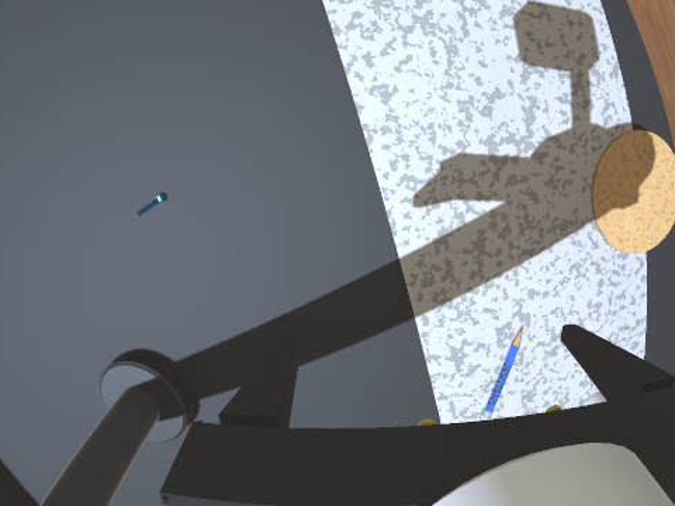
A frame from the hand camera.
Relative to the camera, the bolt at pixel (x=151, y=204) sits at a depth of 0.279 metres.
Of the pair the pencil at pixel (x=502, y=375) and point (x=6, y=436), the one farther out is point (x=6, y=436).
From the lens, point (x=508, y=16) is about 0.236 metres away.
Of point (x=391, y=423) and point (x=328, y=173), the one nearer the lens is point (x=328, y=173).
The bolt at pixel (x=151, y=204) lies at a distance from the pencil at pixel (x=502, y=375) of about 0.310 metres.
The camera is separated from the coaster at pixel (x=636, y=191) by 0.261 metres.
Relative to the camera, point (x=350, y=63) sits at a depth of 0.252 metres.
